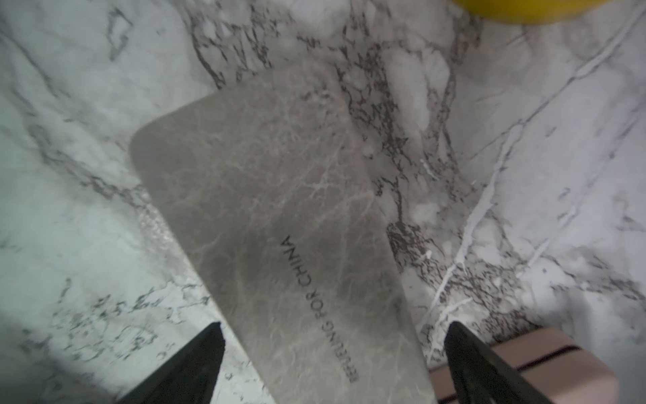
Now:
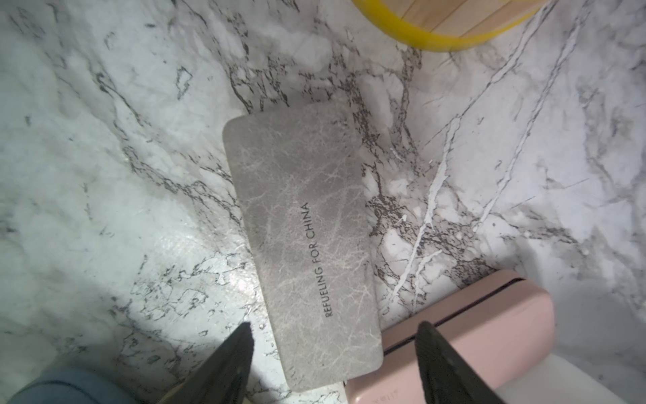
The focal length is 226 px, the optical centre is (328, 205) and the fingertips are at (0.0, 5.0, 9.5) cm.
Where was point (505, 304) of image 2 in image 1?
[556, 385]
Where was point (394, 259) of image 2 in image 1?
[409, 305]
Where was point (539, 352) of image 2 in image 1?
out of view
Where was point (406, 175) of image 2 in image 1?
[439, 199]
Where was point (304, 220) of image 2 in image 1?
[291, 261]
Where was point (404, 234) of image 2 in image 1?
[426, 275]
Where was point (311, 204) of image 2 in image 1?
[296, 236]
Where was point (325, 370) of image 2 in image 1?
out of view
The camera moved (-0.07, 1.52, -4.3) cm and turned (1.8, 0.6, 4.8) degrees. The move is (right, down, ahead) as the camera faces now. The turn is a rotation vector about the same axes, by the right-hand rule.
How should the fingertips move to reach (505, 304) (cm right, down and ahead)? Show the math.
Match in image 1: (556, 385)
Lens distortion: small
Corrected for the turn = (556, 385) rotated by (-1.8, -0.6, -4.8) degrees = (571, 375)
Parallax in y = 375 − 304 = 71 px
Pixels from centre = 375 − 205 = 170 px
Depth = (focal length × move down − pixels from centre × move ahead) ÷ parallax = (226 × 1.52 − 170 × (-4.3)) ÷ 71 = (343.52 − (-731)) ÷ 71 = 1074.52 ÷ 71 = 15.1 cm
Right of the camera ≈ 11.8 cm
Down from the camera ≈ 6.3 cm
Offset = (right, down, depth) − fingertips = (11.8, 6.3, 15.1) − (0.0, 5.0, 9.5) = (11.8, 1.3, 5.6) cm
Between the fingers? no
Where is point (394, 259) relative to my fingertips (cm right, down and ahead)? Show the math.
Match in image 1: (409, 305)
Lens distortion: small
Corrected for the turn = (409, 305) rotated by (-1.8, -0.6, -4.8) degrees = (416, 306)
Parallax in y = 306 − 259 = 47 px
Pixels from centre = 306 − 205 = 101 px
Depth = (focal length × move down − pixels from centre × move ahead) ÷ parallax = (226 × 1.52 − 101 × (-4.3)) ÷ 47 = (343.52 − (-434.3)) ÷ 47 = 777.82 ÷ 47 = 16.5 cm
Right of the camera ≈ 4.8 cm
Down from the camera ≈ 3.7 cm
Offset = (right, down, depth) − fingertips = (4.8, 3.7, 16.5) − (0.0, 5.0, 9.5) = (4.8, -1.3, 7.0) cm
Between the fingers? no
